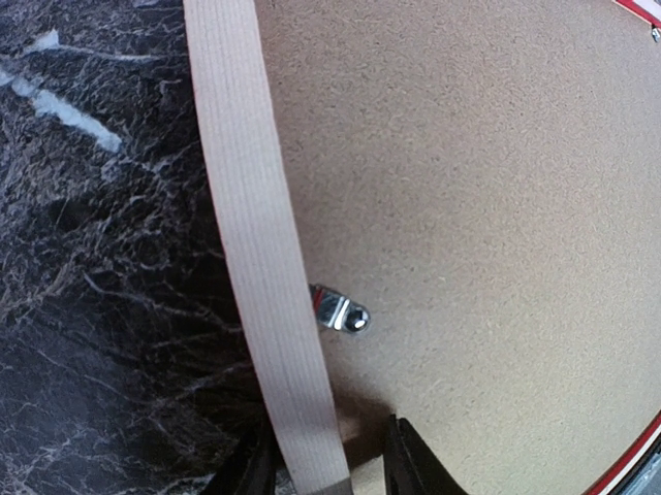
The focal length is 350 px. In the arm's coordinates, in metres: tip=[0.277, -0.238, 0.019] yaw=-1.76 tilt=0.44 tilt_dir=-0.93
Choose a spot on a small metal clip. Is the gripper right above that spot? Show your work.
Small metal clip: pixel (338, 314)
Spot straight below the gripper: (329, 436)
Offset right in the image ~ 0.003 m
Offset up in the image ~ 0.037 m
Image right, in the arm's axes = (cos(yaw), sin(yaw)) = (cos(-1.76), sin(-1.76)) = (-0.188, -0.982)
Image up, in the arm's axes = (-sin(yaw), cos(yaw)) = (0.982, -0.188)
Move = offset right * image right + offset up * image up = 0.003 * (-0.188, -0.982) + 0.037 * (0.982, -0.188) = (0.036, -0.010) m
New position = tip + move = (0.277, -0.238) + (0.036, -0.010) = (0.313, -0.248) m
Distance to move = sqrt(0.036**2 + (-0.010)**2) = 0.037 m
Lined up (within 0.02 m)? 0.037 >= 0.02, so no
